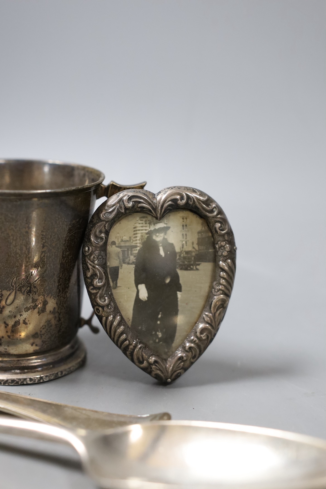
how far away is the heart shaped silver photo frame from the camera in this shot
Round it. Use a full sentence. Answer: In camera coordinates, the heart shaped silver photo frame has a depth of 0.31 meters.
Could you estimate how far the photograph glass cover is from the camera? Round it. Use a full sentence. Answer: Measured from the camera, the photograph glass cover is 0.31 meters away.
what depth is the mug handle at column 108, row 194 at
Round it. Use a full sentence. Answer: Relative to the camera, the mug handle at column 108, row 194 sits at a depth of 0.33 meters.
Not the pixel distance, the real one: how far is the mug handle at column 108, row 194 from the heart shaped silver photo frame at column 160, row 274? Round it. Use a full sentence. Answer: distance from the mug handle at column 108, row 194 to the heart shaped silver photo frame at column 160, row 274 is roughly 0.05 meters
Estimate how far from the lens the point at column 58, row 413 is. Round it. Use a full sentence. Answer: Seen from the camera, the point at column 58, row 413 lies at a depth of 0.28 meters.
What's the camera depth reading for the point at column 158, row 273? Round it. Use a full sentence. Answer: In camera coordinates, the point at column 158, row 273 has a depth of 0.31 meters.
